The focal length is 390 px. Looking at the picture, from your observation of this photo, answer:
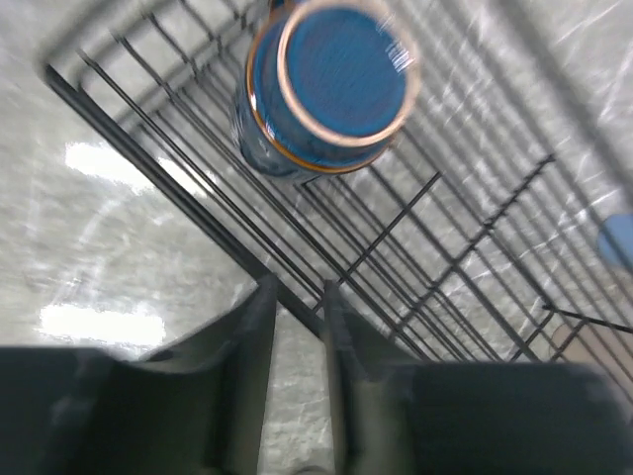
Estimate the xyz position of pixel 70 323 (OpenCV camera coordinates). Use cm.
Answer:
(-19.6, 6.7, 30.7)

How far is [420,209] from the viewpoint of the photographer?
389 millimetres

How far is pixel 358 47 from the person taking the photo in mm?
129

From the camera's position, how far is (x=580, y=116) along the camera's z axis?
0.44m

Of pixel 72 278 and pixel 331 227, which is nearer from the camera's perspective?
pixel 72 278

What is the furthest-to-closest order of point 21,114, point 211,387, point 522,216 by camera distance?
1. point 522,216
2. point 21,114
3. point 211,387

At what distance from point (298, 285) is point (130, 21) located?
25.8 cm

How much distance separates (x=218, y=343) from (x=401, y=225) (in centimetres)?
32.0

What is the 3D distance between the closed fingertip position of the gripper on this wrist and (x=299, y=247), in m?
0.21

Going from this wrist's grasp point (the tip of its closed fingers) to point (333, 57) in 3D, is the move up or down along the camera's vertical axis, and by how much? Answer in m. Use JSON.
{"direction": "up", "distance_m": 0.078}

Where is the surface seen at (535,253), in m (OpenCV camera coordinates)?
(0.250, 0.016, 0.435)

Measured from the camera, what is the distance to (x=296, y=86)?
12.3 centimetres

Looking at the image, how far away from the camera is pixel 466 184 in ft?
1.32

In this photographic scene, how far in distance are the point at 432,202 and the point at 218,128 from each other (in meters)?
0.22

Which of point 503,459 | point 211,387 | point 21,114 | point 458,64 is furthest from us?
point 458,64

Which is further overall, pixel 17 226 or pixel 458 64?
pixel 458 64

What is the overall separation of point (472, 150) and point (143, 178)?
0.32 metres

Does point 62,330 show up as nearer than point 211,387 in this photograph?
No

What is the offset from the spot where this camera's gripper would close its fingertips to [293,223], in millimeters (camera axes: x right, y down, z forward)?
(-14, -33, 201)

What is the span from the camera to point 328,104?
0.415 ft

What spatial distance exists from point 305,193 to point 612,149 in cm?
38.4

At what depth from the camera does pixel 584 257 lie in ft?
1.50

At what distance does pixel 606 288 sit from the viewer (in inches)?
18.51

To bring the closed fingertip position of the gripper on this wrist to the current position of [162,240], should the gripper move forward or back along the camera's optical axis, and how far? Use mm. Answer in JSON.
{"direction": "forward", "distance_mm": 173}

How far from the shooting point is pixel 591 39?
436mm

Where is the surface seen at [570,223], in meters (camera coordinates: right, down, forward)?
(0.297, -0.020, 0.446)

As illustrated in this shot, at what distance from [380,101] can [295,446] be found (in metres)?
0.34
